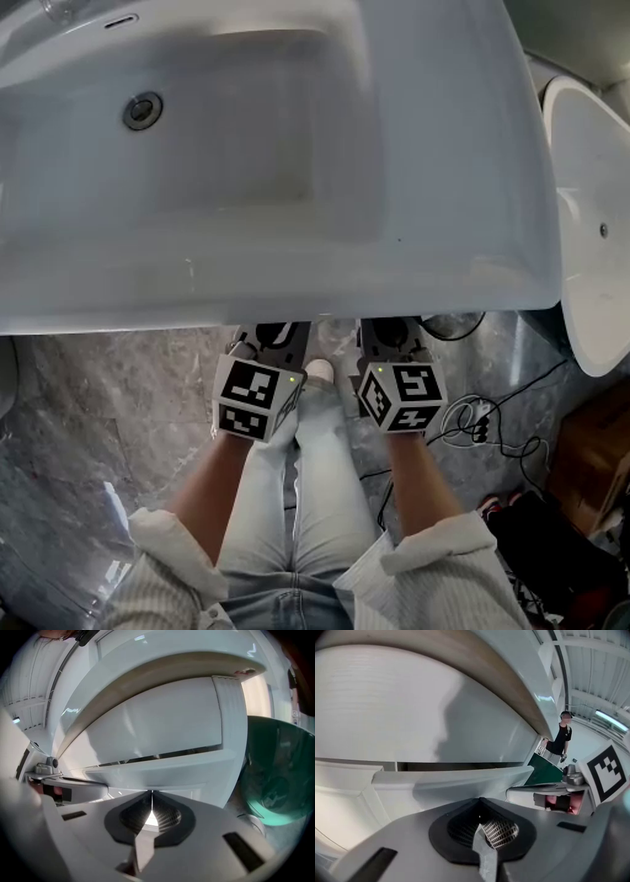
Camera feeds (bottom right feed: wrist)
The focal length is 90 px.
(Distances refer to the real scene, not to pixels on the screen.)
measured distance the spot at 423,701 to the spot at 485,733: 7.7 cm.
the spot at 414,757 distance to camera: 7.9 cm.
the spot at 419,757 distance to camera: 8.2 cm.
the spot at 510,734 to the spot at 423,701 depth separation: 7.0 cm.
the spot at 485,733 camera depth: 11.2 cm.
